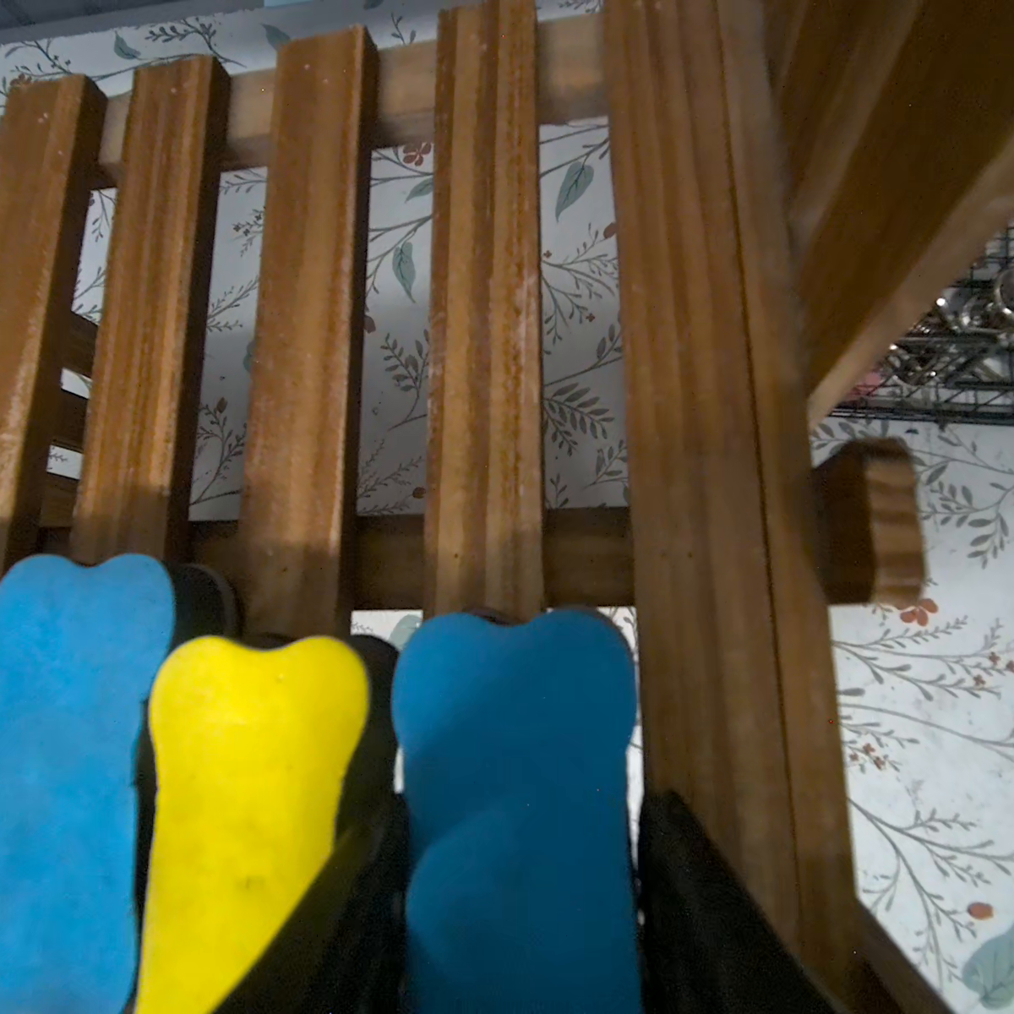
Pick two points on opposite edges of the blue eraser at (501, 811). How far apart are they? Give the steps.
Actual span: about 3.2 cm
Edge pixels: (409, 813), (628, 810)
Span in pixels = sqrt((628 - 409)^2 + (813 - 810)^2) = 219 px
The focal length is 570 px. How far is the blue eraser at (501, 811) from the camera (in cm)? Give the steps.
Depth = focal length * actual span / span in pixels = 570 * 3.2 / 219 = 8.3 cm
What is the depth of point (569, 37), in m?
0.138
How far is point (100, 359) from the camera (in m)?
0.135
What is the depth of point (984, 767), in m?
0.223
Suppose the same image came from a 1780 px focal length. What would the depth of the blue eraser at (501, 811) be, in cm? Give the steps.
Depth = focal length * actual span / span in pixels = 1780 * 3.2 / 219 = 26.0 cm
